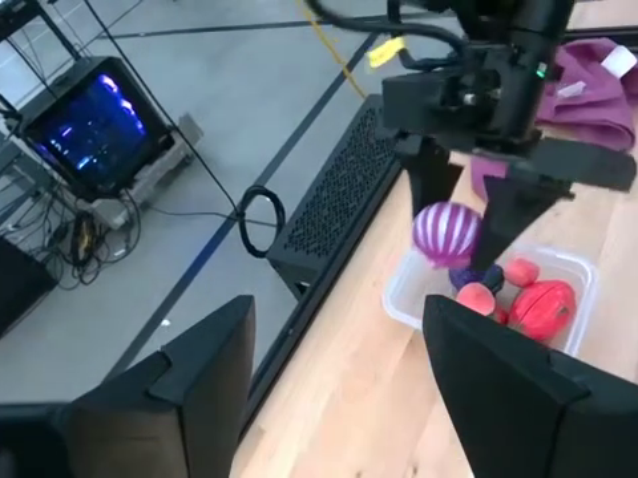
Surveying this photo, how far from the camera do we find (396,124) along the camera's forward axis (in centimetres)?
27.4

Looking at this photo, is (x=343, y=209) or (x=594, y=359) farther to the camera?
(x=343, y=209)

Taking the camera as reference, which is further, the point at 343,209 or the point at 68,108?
the point at 68,108

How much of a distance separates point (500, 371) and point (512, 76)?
0.801 feet

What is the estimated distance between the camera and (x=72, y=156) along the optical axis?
2.035 meters

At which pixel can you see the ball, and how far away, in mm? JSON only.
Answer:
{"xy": [451, 233], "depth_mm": 298}

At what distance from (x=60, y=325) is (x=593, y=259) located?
218.6 cm

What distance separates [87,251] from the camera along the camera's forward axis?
222.0 cm

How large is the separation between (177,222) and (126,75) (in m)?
0.763

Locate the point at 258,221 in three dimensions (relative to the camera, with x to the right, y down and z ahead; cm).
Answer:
(-26.9, -7.9, 190.0)

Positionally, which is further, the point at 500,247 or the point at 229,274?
the point at 229,274

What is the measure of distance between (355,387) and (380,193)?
10.31 inches

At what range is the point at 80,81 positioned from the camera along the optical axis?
1942 millimetres

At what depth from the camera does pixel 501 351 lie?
7.5cm

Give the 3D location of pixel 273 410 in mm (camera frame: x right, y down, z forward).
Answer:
(-49, 184, 456)

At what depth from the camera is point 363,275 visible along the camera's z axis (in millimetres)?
526

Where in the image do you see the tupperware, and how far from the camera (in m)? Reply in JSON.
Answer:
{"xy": [407, 295], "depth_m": 0.460}

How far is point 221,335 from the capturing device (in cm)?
8.0

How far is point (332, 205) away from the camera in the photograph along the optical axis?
3.302 feet
